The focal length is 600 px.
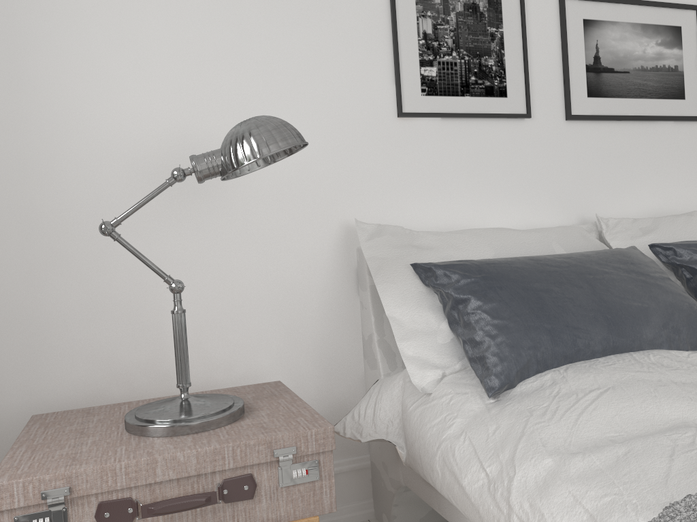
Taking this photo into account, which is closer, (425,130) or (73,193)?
(73,193)

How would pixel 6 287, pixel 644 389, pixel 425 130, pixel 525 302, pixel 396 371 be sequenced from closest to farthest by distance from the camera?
pixel 644 389 < pixel 525 302 < pixel 6 287 < pixel 396 371 < pixel 425 130

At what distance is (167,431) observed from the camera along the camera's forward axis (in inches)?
50.1

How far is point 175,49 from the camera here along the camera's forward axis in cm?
185

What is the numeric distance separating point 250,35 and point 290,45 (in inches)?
5.2

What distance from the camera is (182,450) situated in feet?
3.85

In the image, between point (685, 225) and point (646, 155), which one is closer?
point (685, 225)

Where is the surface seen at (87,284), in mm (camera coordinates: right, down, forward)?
(-767, 69, 1773)

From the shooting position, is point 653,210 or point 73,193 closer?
point 73,193

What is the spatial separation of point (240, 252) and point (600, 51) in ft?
5.34

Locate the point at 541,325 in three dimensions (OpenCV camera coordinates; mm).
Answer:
(483, 161, 1511)

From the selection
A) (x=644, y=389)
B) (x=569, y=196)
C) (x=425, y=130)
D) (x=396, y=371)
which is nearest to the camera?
(x=644, y=389)

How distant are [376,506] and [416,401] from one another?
63 centimetres

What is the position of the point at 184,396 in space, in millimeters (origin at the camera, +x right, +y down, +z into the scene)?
(-378, 313, 1393)

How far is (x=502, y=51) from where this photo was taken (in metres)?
2.23

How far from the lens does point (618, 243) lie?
2.19 metres

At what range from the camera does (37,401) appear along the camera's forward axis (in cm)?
173

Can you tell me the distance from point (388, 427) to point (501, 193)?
998 mm

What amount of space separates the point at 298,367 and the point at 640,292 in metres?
1.05

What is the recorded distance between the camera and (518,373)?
1.45 meters

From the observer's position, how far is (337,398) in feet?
6.66

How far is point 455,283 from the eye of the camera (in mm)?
1651

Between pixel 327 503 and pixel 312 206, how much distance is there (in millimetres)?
1005
